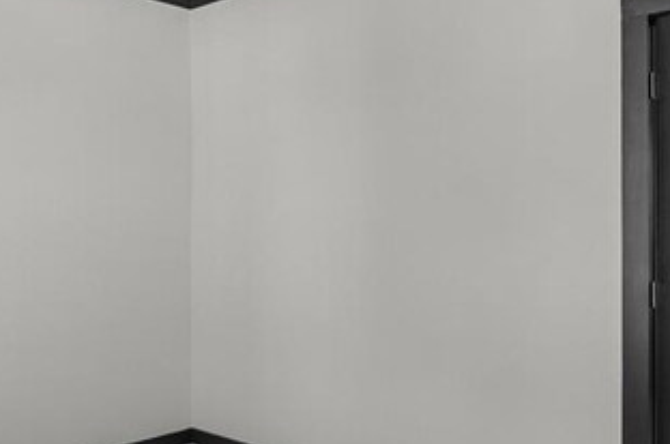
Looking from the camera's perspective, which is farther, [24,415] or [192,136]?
[192,136]

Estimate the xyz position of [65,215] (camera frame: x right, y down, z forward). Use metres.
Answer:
(-1.35, -0.03, 4.03)

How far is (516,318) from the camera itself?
3.42 metres

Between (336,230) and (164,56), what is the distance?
145 centimetres

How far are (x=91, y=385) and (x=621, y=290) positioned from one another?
8.33ft

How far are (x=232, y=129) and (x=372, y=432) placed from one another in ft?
5.78

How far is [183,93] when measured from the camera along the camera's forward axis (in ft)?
15.3

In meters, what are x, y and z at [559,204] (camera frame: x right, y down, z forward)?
(0.84, -0.07, 3.31)

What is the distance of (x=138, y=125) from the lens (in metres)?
4.40

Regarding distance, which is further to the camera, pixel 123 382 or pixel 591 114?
pixel 123 382

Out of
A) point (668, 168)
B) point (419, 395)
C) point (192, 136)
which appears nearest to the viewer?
point (668, 168)

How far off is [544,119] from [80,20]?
2305mm

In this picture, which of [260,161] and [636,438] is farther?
[260,161]

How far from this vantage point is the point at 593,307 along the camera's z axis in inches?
127

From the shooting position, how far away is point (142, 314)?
4416 mm

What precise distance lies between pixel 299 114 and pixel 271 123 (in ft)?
0.64

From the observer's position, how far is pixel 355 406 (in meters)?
3.95

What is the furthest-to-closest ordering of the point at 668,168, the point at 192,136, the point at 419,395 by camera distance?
the point at 192,136 → the point at 419,395 → the point at 668,168

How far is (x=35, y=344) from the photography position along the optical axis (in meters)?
3.87

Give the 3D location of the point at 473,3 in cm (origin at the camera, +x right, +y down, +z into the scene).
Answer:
(56, -91, 355)

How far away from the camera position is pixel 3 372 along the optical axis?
12.2ft

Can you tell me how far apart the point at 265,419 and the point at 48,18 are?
7.63ft

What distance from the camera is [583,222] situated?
10.7 ft
